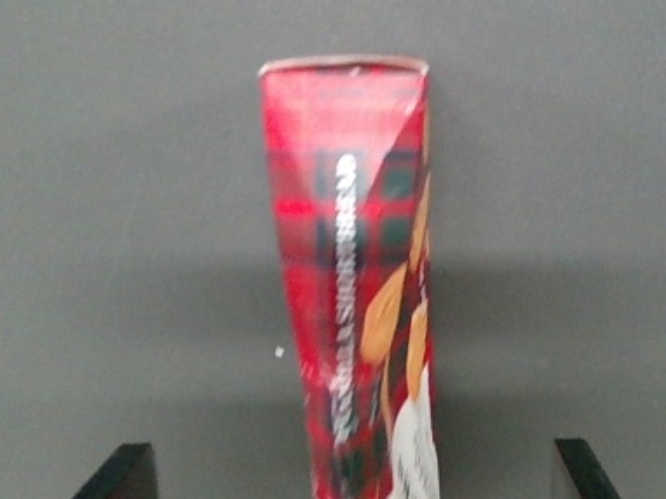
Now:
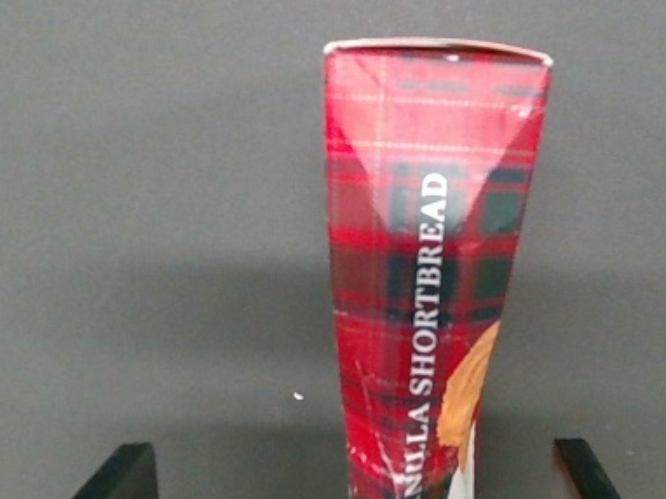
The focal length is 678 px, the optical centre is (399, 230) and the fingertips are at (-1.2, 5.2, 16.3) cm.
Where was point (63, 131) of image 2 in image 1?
[69, 139]
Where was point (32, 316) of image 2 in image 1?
[51, 303]
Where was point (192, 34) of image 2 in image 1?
[172, 52]
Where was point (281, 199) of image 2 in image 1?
[253, 187]
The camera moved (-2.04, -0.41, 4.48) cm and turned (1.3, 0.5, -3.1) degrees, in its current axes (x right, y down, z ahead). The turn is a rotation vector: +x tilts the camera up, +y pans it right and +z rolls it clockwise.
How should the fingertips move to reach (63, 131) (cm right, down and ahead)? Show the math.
In image 1: (69, 139)
Lens distortion: small
Corrected for the turn = (69, 139) rotated by (-1.3, -0.5, 3.1) degrees = (68, 136)
Parallax in x = 68 - 63 = 5 px, too small to triangulate
Depth by eye ~ 22.6 cm
Right of the camera = (x - centre x) * depth / focal length = (63 - 399) * 22.6 / 678 = -11.2 cm
Down from the camera = (y - centre y) * depth / focal length = (131 - 230) * 22.6 / 678 = -3.3 cm
From the fingertips = (right, down, depth) - fingertips = (-11.2, -3.3, 22.6) - (-1.2, 5.2, 16.3) = (-10.0, -8.5, 6.3) cm
Is that point where the fingertips would close? no
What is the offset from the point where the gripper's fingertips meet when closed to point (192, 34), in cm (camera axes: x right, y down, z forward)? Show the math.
In image 1: (172, 52)
Lens distortion: small
Corrected for the turn = (172, 52) rotated by (-1.3, -0.5, 3.1) degrees = (176, 56)
Parallax in y = 56 - 34 = 22 px
Pixels from centre = 56 - 230 = -174 px
Depth = (focal length * move down - pixels from centre * move ahead) / parallax = (678 * (-0.41) - (-174) * 4.48) / 22 = (-277.98 - (-779.52)) / 22 = 501.54 / 22 = 22.8 cm
Right of the camera = (x - centre x) * depth / focal length = (192 - 399) * 22.8 / 678 = -7.0 cm
Down from the camera = (y - centre y) * depth / focal length = (34 - 230) * 22.8 / 678 = -6.6 cm
From the fingertips = (right, down, depth) - fingertips = (-7.0, -6.6, 22.8) - (-1.2, 5.2, 16.3) = (-5.8, -11.8, 6.5) cm
Is that point where the fingertips would close? no
